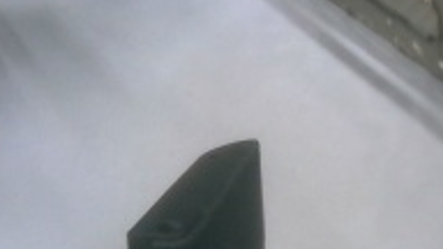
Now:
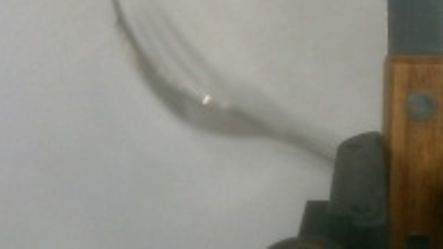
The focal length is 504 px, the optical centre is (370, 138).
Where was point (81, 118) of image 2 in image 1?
out of view
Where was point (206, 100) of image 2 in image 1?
out of view
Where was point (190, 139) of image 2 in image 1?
out of view
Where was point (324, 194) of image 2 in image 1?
out of view
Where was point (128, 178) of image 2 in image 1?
out of view
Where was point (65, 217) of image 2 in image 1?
out of view
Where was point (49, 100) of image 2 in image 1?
out of view
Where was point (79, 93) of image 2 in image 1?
out of view
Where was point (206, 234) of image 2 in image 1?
out of view
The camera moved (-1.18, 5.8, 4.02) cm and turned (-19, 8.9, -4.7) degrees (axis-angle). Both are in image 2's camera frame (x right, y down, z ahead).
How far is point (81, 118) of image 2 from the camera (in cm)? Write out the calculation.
Same point in image 1: out of view, so can't triangulate
Estimated depth ≈ 16.9 cm
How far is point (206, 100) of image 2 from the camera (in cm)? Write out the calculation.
Same point in image 1: out of view, so can't triangulate
Estimated depth ≈ 17.1 cm
